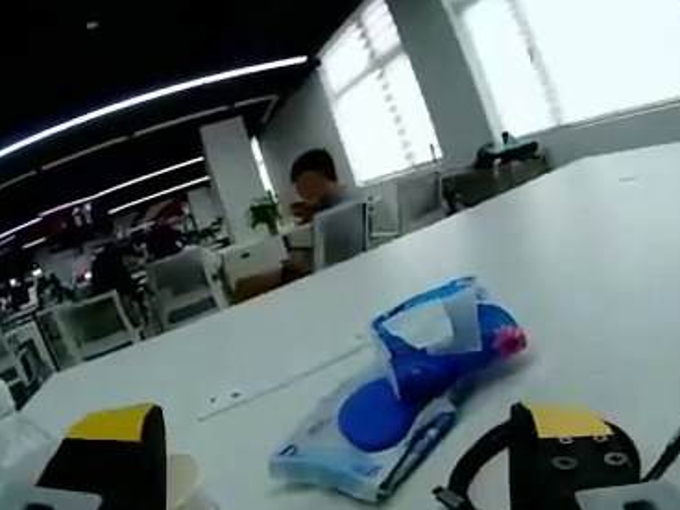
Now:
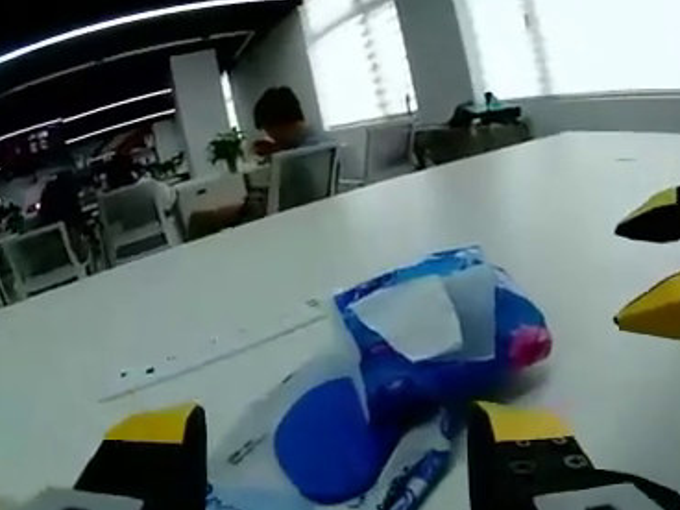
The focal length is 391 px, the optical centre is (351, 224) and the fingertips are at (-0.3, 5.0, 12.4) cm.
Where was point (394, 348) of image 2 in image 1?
[414, 346]
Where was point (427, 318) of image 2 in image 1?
[432, 326]
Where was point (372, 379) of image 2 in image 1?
[400, 370]
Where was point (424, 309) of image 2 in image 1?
[430, 321]
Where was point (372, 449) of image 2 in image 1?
[403, 416]
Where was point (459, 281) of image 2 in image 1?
[453, 301]
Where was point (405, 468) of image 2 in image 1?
[424, 423]
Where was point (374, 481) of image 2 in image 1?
[405, 434]
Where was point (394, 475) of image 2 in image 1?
[417, 428]
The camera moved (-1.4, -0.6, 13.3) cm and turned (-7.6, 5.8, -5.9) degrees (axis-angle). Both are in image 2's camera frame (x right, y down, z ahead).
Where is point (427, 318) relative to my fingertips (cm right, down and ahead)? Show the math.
In image 1: (432, 326)
Lens distortion: small
Without the rotation = (432, 326) rotated by (7.6, -5.8, 5.9) degrees = (382, 277)
Disparity in x = 382 - 427 = -45 px
Pixels from centre = 382 - 351 = 31 px
Depth = (focal length * move right - pixels from centre * move ahead) / disparity = (391 * (-1.4) - 31 * 13.3) / (-45) = (-547.4 - 412.3) / (-45) = -959.7 / (-45) = 21.3 cm
Right of the camera: about 4.3 cm
Down from the camera: about 5.3 cm
Offset = (right, down, depth) - fingertips = (4.3, 5.3, 21.3) - (-0.3, 5.0, 12.4) = (4.6, 0.3, 8.9) cm
Would the fingertips close on that exact spot? no
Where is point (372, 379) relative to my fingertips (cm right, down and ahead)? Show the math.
In image 1: (400, 370)
Lens distortion: small
Without the rotation = (400, 370) rotated by (7.6, -5.8, 5.9) degrees = (347, 315)
Disparity in y = 315 - 379 = -64 px
Pixels from centre = 315 - 224 = 91 px
Depth = (focal length * move down - pixels from centre * move ahead) / disparity = (391 * (-0.6) - 91 * 13.3) / (-64) = (-234.6 - 1210.3) / (-64) = -1444.9 / (-64) = 22.6 cm
Right of the camera: about 1.3 cm
Down from the camera: about 9.5 cm
Offset = (right, down, depth) - fingertips = (1.3, 9.5, 22.6) - (-0.3, 5.0, 12.4) = (1.6, 4.5, 10.2) cm
Would the fingertips close on that exact spot? no
